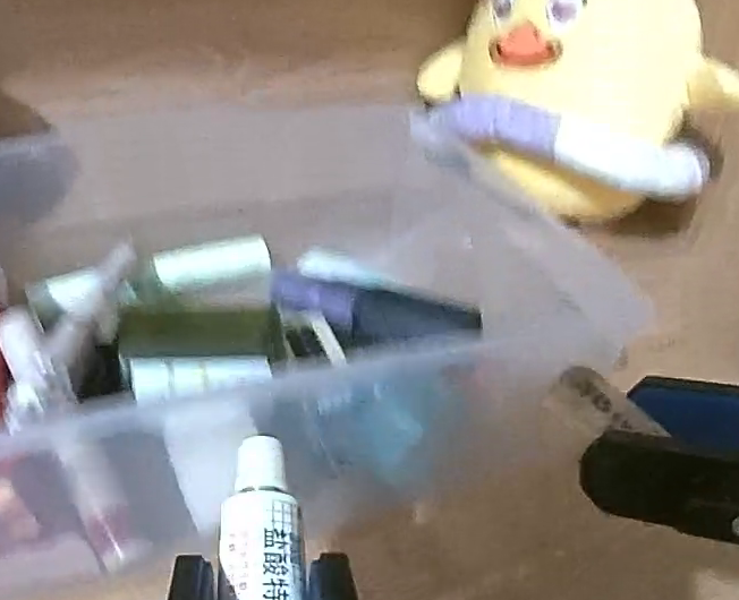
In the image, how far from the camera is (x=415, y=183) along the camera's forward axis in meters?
0.321

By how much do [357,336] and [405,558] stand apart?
3.44 inches

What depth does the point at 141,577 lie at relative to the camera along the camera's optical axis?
0.182 meters

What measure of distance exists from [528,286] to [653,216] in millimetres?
246

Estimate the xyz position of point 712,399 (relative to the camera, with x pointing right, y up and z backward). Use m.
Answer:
(0.082, -0.020, -0.150)

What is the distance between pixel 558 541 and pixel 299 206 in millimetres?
184

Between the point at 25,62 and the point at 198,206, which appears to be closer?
the point at 198,206

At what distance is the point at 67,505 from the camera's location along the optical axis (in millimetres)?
147

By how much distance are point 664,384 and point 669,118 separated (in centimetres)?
24.2

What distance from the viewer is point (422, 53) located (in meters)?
0.451

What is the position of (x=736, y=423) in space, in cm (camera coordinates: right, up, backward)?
(8.8, -2.6, -14.7)

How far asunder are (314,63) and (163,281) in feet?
0.671

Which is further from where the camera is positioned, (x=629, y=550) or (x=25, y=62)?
(x=25, y=62)

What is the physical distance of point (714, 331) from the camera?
1.152 feet

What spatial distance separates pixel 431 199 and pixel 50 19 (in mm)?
221

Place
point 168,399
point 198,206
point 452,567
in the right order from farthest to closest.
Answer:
point 198,206 → point 452,567 → point 168,399

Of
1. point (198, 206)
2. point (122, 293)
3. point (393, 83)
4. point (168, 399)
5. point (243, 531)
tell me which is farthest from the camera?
point (393, 83)

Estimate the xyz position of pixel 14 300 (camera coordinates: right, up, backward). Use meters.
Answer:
(-0.148, 0.003, -0.266)

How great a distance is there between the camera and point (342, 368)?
16.1cm

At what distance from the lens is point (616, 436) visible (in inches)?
5.48

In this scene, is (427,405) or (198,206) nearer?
(427,405)

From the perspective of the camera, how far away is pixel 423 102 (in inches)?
18.51

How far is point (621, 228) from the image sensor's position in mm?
429
